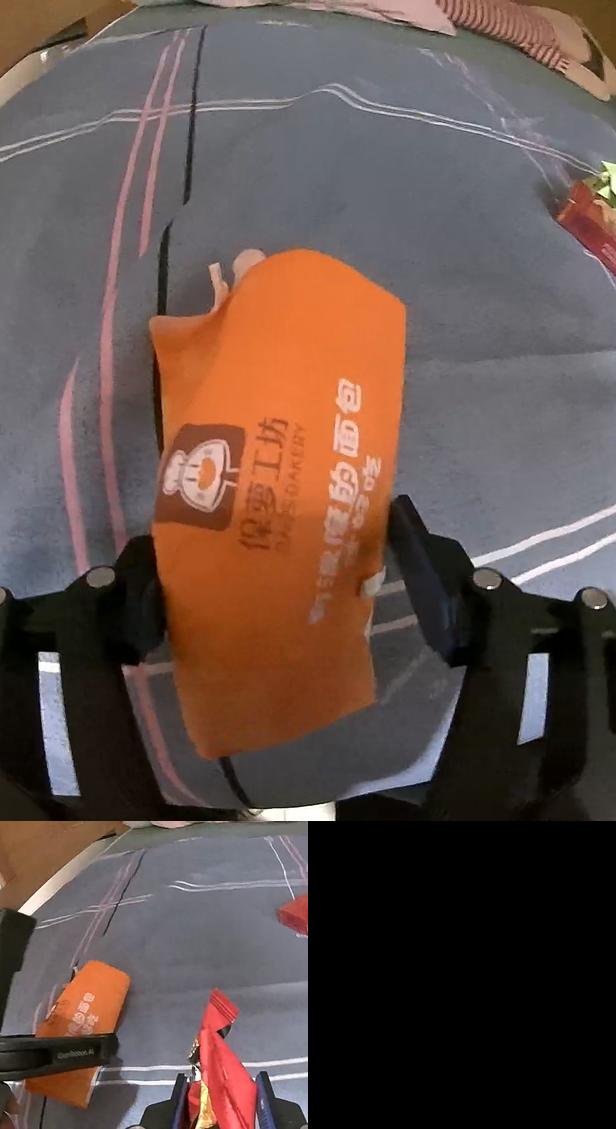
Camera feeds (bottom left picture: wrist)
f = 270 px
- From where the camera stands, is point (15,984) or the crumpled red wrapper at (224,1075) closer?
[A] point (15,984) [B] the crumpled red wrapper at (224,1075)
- B
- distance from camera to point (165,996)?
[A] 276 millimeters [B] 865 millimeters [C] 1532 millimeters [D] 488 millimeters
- A
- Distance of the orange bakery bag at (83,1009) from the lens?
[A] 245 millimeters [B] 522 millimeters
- A
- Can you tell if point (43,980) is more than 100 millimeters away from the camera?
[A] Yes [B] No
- A
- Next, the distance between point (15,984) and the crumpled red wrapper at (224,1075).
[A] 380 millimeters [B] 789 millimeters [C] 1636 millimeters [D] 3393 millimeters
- A
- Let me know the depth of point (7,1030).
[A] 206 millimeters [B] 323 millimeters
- B
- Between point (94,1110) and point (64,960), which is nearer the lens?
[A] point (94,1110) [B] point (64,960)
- A
